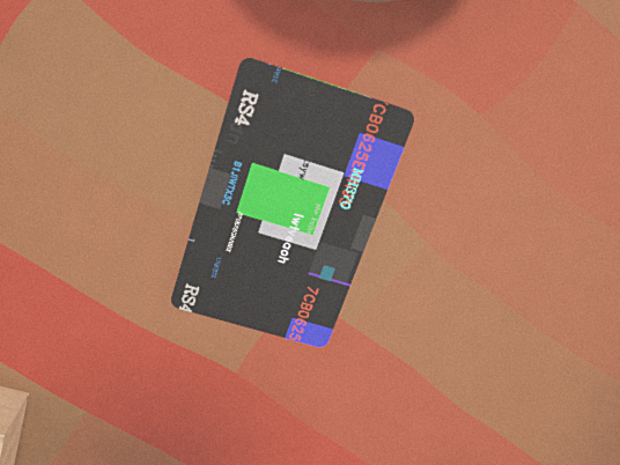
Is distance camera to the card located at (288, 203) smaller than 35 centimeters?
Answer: Yes.
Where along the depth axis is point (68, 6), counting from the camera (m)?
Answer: 0.22 meters.
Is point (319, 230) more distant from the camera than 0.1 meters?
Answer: Yes.
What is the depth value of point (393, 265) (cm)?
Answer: 25 centimeters.
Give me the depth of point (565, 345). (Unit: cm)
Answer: 26 centimeters.
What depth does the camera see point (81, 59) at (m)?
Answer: 0.22 meters.
